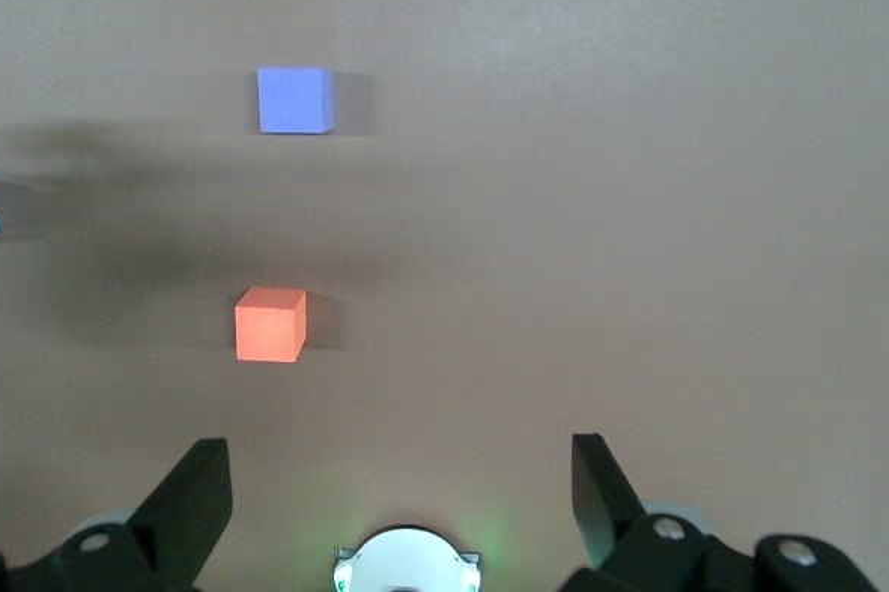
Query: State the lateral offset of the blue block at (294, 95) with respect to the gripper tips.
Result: 12.0 centimetres to the left to line up with the blue block at (294, 95).
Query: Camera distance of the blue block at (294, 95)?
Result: Close to 53.6 centimetres.
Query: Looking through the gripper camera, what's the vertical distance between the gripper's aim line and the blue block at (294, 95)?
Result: Move 14.3 centimetres up.
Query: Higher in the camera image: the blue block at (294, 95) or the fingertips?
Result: In the camera image, the blue block at (294, 95) appears higher than the fingertips.
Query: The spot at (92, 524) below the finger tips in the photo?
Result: Yes.
